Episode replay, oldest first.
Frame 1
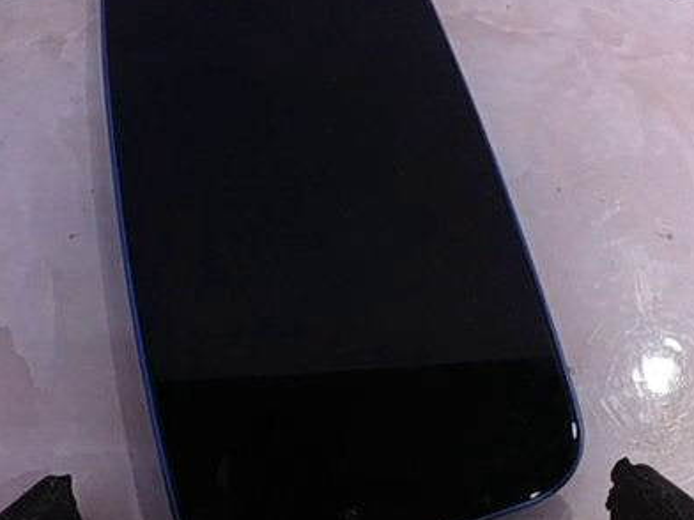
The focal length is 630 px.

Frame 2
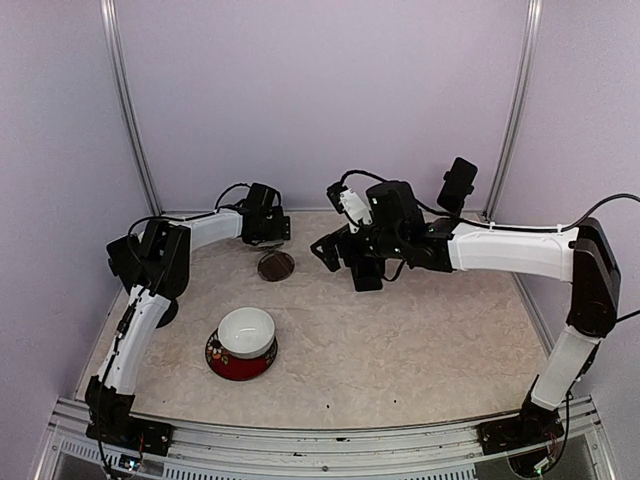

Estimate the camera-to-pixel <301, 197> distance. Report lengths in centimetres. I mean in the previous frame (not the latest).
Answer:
Roughly 11.1 cm
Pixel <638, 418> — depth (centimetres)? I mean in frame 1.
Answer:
Roughly 11.5 cm
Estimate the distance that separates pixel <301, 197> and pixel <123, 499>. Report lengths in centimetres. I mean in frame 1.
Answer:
Roughly 6.4 cm
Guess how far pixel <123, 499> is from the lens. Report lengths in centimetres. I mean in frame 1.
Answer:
Roughly 10.2 cm
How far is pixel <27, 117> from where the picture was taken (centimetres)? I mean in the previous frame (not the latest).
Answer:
Roughly 11.9 cm
